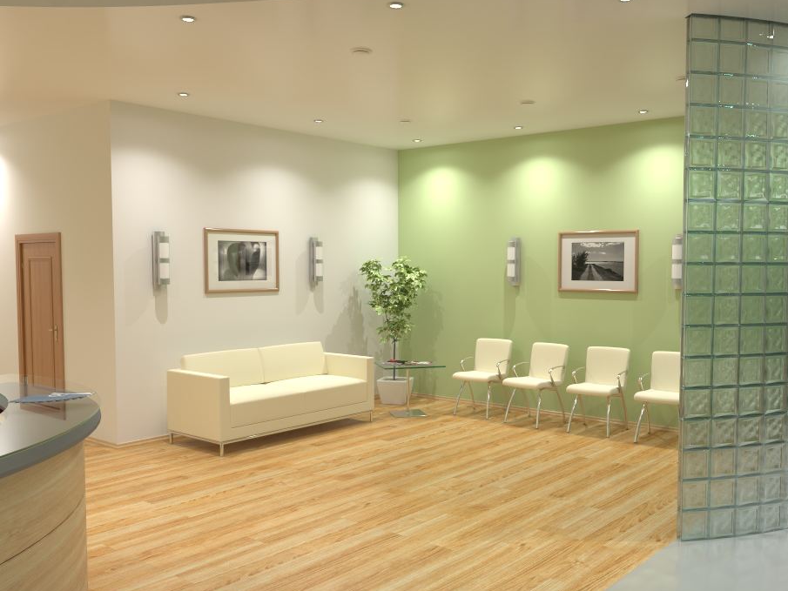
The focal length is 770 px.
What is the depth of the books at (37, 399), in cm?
377.1
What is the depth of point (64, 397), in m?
3.812
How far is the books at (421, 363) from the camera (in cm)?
919.8
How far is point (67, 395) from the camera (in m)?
3.864
